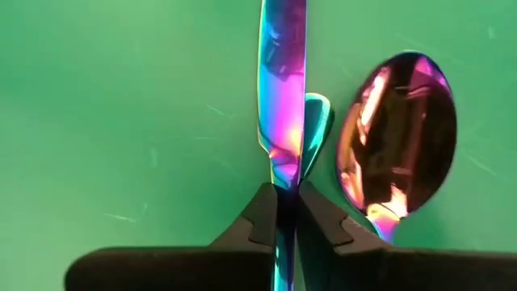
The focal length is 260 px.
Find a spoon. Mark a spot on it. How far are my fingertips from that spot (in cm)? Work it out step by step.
Where the fingertips would meet: at (283, 191), depth ~ 10.9 cm
Spoon: at (397, 138), depth ~ 9.2 cm
Forward = object depth - fingertip depth = 9.2 - 10.9 = -1.7 cm
Right of the fingertips ~ 3.9 cm
Down from the fingertips ~ -2.2 cm
Total distance = sqrt(forward**2 + right**2 + down**2) = sqrt((-1.7)**2 + 3.9**2 + (-2.2)**2) = 4.8 cm
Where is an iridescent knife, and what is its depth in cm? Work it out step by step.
Location: (280, 81)
Opposite edges: (261, 145), (302, 145)
Size in pixels = 302 - 261 = 41 px
Physical size ~ 1.6 cm
Depth = focal length * physical size / size in pixels = 260 * 1.6 / 41 = 10.1 cm
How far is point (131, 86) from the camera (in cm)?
11.3
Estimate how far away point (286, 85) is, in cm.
9.7
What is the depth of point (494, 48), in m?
0.097
